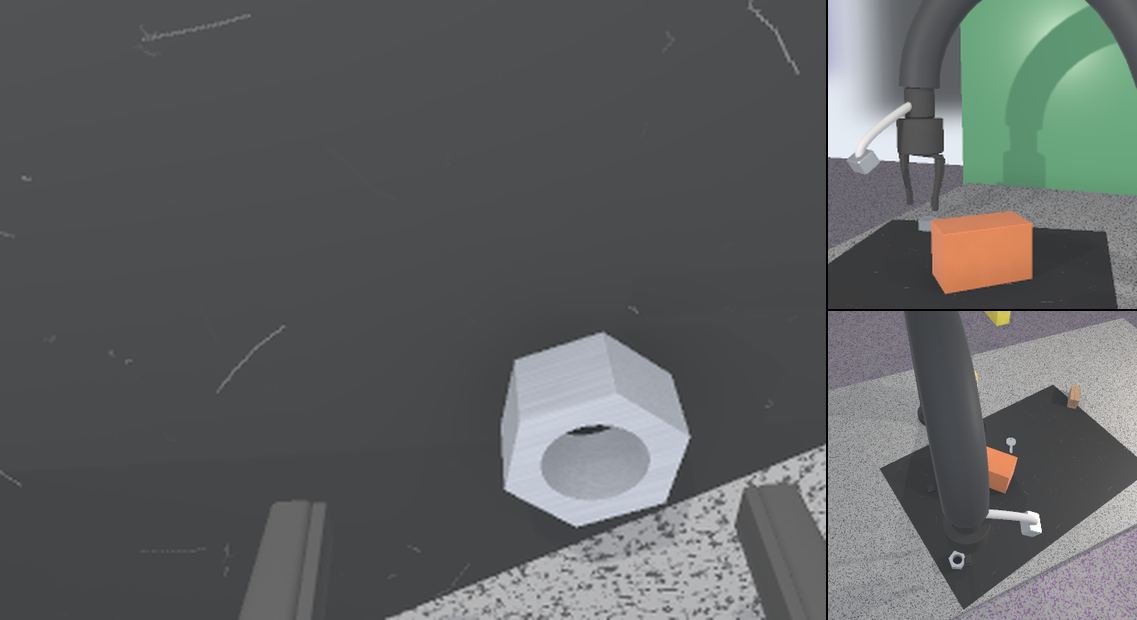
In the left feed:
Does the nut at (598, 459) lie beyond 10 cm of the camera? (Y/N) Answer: Y
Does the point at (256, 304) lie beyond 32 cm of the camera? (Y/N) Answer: N
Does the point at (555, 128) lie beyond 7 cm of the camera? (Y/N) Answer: Y
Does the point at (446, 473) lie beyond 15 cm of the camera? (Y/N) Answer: Y
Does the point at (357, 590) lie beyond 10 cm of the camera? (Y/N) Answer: Y
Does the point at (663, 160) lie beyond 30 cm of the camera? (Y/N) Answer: N
